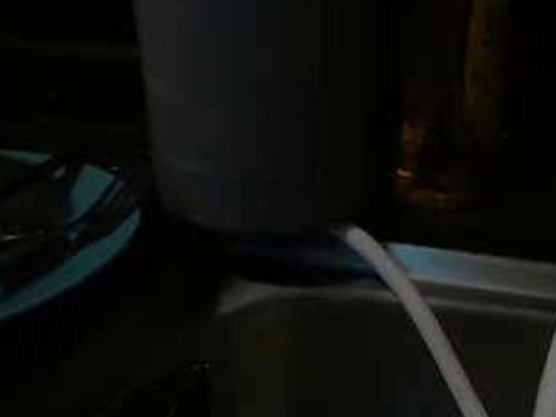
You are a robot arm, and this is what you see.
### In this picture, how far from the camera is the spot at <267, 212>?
About 14.1 inches

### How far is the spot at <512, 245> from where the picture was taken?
About 14.0 inches

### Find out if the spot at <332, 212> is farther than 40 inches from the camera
No

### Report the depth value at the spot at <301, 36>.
About 13.2 inches

